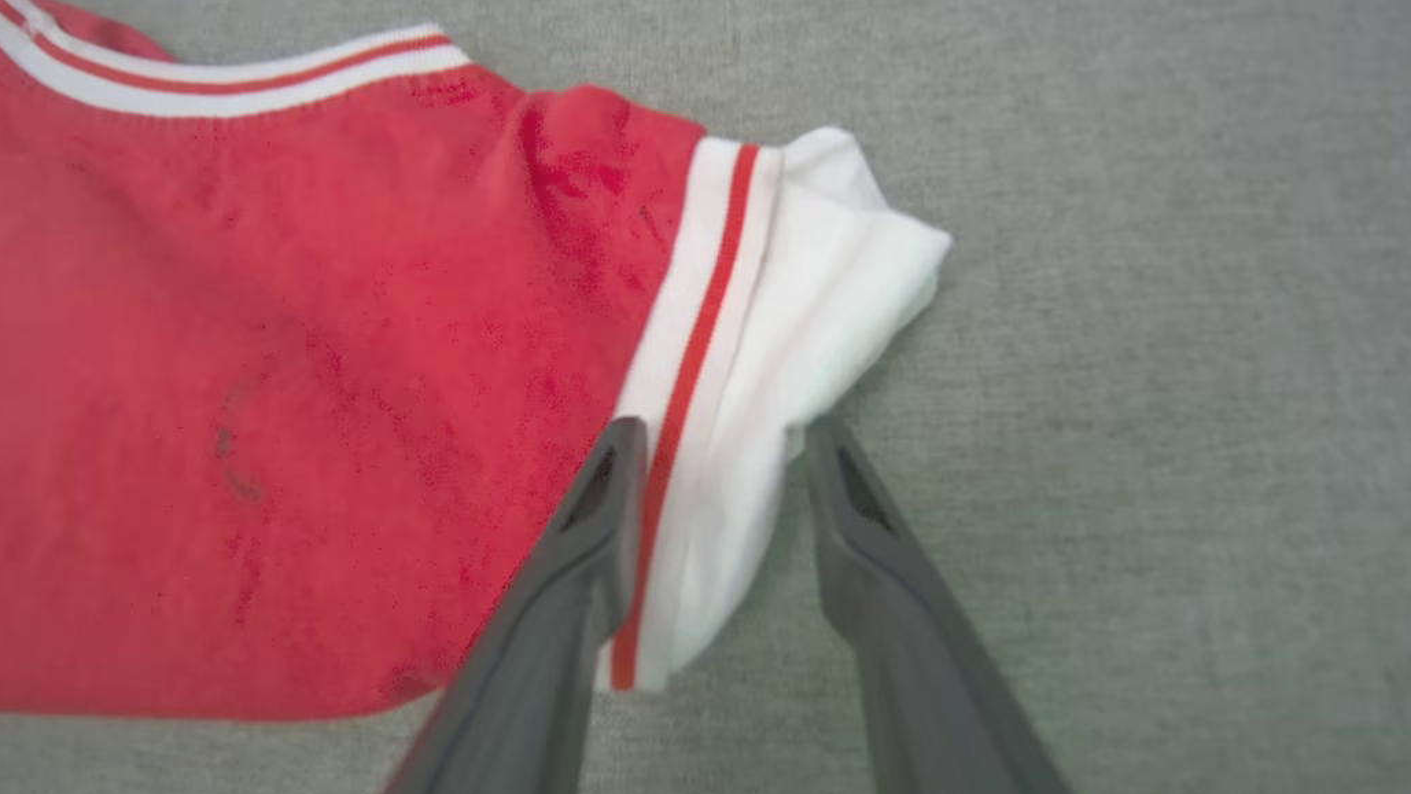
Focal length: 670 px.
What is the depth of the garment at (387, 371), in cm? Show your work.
True span ≈ 15.6 cm
Edges: (379, 707), (397, 32)
Span in pixels = sqrt((397 - 379)^2 + (707 - 32)^2) = 675 px
Distance = focal length * true span / span in pixels = 670 * 15.6 / 675 = 15.5 cm
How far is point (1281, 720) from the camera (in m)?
0.111
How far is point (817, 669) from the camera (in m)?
0.121
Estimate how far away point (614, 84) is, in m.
0.158
